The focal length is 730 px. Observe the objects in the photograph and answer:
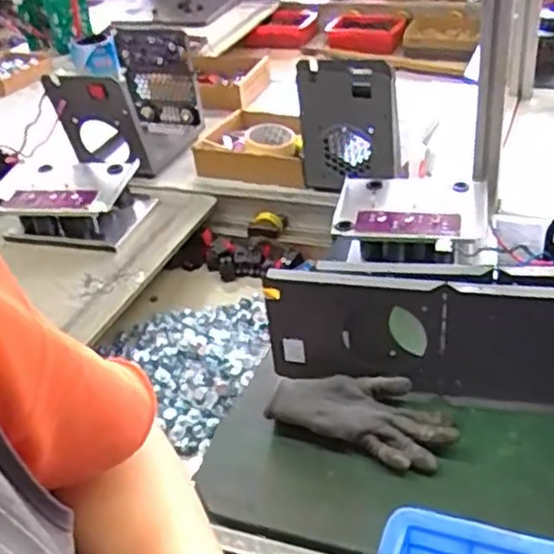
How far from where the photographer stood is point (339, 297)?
0.717 metres

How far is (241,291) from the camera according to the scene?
1.117 meters

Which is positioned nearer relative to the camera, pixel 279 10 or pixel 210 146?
pixel 210 146

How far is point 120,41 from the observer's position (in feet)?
4.535

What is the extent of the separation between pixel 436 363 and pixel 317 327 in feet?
0.432

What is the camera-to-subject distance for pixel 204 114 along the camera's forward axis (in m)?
1.431

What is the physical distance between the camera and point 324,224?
3.778ft

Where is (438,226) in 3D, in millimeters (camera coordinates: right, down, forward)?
(212, -65, 941)

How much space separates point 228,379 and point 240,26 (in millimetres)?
1546

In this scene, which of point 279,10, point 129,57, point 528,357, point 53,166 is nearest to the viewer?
point 528,357

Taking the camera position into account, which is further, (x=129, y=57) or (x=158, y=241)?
(x=129, y=57)

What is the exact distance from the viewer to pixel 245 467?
730mm

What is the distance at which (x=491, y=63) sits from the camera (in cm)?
99.2

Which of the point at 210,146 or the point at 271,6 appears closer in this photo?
the point at 210,146

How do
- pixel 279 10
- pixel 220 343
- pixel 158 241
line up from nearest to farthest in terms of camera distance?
pixel 220 343 → pixel 158 241 → pixel 279 10

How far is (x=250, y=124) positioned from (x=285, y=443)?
0.734m

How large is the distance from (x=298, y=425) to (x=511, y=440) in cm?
21.4

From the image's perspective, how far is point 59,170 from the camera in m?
1.232

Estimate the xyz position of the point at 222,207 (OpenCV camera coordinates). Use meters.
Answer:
(-0.089, -0.113, 1.215)

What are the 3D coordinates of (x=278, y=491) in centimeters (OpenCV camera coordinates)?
(0.2, 20.8, 69.1)

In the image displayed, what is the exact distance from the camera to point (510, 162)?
5.166 feet

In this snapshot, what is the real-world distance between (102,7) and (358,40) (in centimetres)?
85.6

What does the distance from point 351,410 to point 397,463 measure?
0.071 meters
